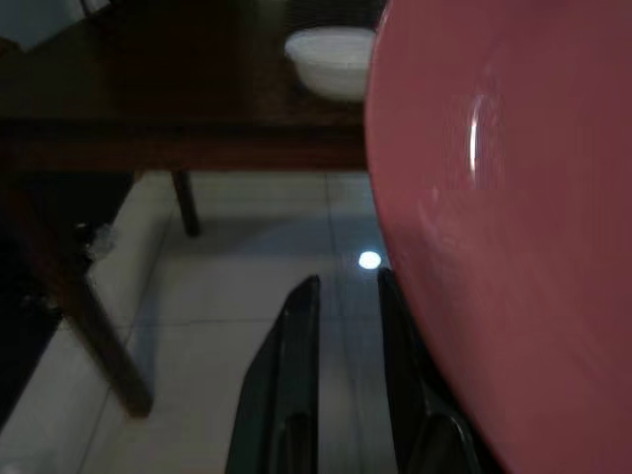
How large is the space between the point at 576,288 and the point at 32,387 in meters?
1.021

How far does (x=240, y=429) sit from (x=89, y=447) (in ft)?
2.918

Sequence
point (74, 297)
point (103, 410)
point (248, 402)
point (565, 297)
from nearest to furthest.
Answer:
point (248, 402)
point (565, 297)
point (74, 297)
point (103, 410)

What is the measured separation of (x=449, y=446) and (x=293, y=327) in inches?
1.35

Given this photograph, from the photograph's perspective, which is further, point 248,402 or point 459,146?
point 459,146

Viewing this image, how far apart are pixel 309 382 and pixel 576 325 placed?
0.068 metres

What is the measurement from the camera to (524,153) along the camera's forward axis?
108mm

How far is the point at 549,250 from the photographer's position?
0.100 m

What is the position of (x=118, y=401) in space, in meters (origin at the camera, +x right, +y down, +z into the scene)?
(-0.376, 0.317, 0.755)

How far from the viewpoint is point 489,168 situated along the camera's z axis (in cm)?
10.5

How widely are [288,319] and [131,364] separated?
753 mm

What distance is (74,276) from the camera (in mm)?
540

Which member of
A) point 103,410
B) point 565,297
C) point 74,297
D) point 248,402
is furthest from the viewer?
point 103,410

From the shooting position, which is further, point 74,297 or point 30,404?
point 30,404

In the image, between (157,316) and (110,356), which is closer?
(110,356)

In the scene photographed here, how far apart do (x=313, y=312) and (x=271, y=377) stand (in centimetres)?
1.7

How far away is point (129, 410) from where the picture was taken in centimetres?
77.3

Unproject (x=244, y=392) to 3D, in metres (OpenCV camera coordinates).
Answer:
(-0.013, 0.028, 0.071)

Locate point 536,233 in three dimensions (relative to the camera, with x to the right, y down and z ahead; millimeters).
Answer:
(55, 0, 102)

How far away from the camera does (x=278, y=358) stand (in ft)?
0.242

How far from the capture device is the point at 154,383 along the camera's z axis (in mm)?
842

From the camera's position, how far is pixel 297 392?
6.5 centimetres

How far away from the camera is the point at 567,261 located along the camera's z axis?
0.099m
